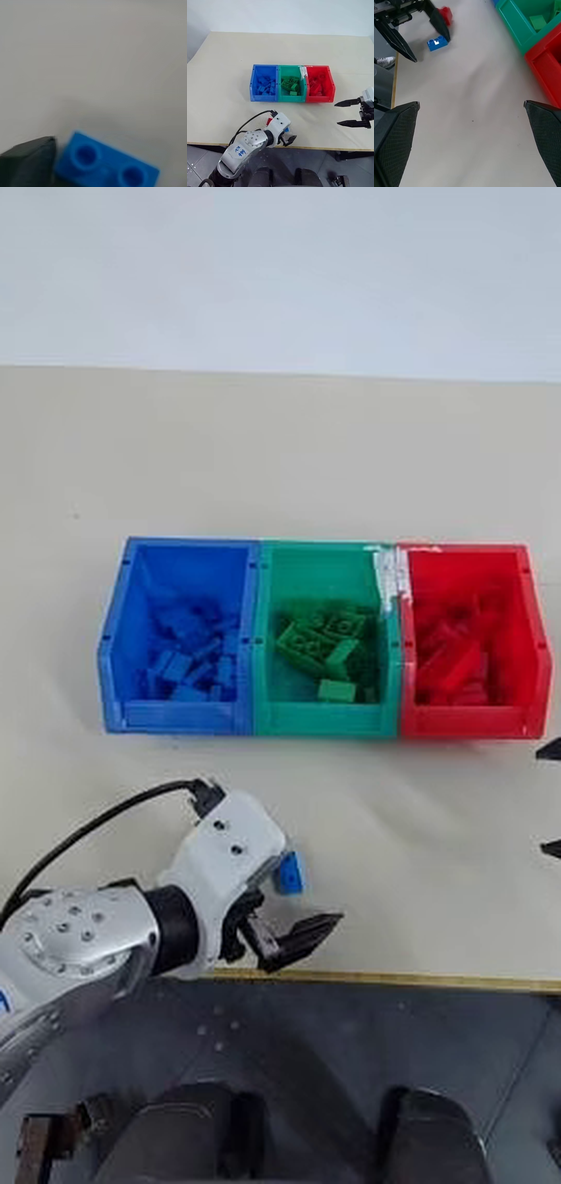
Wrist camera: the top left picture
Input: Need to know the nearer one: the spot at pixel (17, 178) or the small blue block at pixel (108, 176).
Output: the spot at pixel (17, 178)
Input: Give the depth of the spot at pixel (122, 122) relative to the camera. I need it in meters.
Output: 0.110 m
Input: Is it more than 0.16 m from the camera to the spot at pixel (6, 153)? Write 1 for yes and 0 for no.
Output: 0
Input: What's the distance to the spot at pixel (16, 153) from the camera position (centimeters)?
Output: 7.8 cm
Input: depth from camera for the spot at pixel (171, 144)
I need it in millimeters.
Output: 107 mm
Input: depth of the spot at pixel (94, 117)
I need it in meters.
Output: 0.112 m
